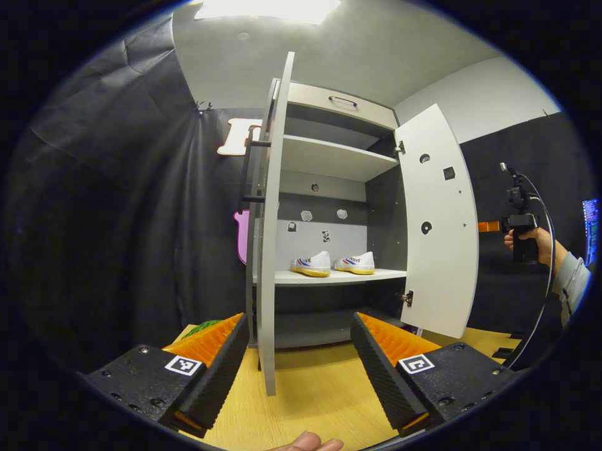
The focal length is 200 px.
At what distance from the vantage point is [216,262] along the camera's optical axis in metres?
0.88

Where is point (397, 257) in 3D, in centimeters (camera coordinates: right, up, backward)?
(34.6, -12.9, -64.7)

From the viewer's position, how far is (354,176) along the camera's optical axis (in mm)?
870

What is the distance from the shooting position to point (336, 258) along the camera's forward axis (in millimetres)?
845

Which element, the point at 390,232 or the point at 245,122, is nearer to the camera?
the point at 390,232

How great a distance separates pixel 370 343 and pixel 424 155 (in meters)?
0.65

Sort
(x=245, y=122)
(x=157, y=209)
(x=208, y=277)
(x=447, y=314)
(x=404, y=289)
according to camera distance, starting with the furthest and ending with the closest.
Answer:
(x=245, y=122) > (x=208, y=277) > (x=157, y=209) > (x=404, y=289) > (x=447, y=314)

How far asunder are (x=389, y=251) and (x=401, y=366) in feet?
2.33

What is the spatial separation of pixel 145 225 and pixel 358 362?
95.5 centimetres

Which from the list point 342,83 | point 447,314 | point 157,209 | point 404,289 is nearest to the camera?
point 447,314

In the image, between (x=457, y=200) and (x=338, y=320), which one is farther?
(x=338, y=320)

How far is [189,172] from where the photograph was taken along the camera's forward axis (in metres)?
0.90

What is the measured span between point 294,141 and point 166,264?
2.590 ft

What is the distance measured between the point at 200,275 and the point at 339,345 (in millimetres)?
713

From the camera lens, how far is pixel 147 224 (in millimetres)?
637

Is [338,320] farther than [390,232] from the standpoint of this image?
No

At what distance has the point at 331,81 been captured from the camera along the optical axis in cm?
163.0

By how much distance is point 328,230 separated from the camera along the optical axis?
85.0 centimetres

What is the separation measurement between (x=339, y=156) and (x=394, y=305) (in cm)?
64.3

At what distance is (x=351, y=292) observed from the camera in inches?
31.07

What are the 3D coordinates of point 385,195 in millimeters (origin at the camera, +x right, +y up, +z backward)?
(344, 139, -760)

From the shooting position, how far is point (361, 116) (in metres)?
0.63

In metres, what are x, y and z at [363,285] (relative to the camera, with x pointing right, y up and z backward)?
(0.273, -0.295, -0.808)
